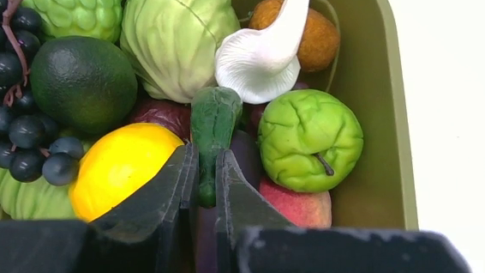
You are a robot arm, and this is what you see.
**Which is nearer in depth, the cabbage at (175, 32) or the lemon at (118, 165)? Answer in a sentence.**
The cabbage at (175, 32) and the lemon at (118, 165) differ in depth, and the closer of them is the lemon.

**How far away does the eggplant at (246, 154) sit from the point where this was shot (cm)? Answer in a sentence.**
In camera coordinates, the eggplant at (246, 154) has a depth of 24.2 cm.

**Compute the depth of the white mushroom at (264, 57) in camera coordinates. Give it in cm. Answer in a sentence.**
From where the picture was taken, the white mushroom at (264, 57) is about 23.4 cm away.

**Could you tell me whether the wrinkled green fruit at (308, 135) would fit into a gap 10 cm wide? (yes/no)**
Yes.

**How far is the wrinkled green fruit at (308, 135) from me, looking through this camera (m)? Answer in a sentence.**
Seen from the camera, the wrinkled green fruit at (308, 135) lies at a depth of 0.224 m.

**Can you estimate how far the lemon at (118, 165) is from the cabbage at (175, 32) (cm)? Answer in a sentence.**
The estimated distance from the lemon at (118, 165) to the cabbage at (175, 32) is 9.5 cm.

